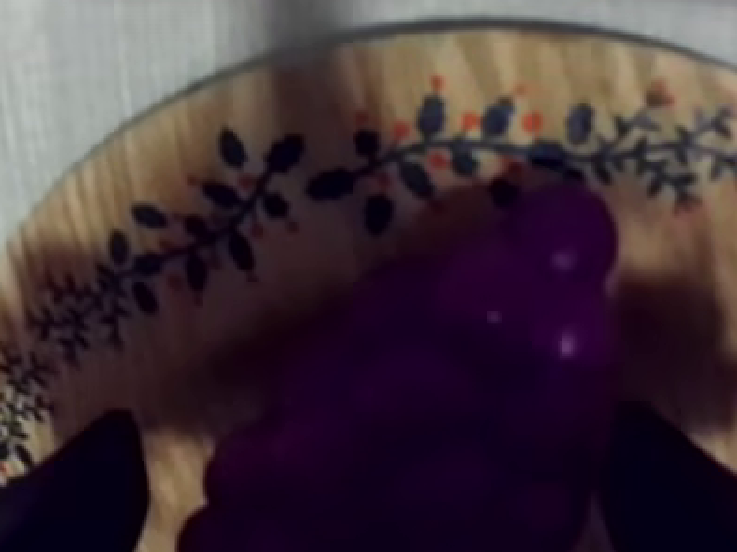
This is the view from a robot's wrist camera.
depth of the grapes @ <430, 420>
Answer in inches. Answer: Looks like 4.1 in.
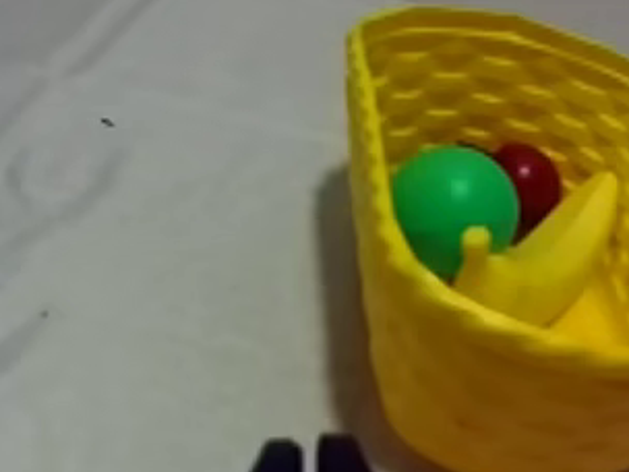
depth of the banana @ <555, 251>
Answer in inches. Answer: Looks like 14.9 in.
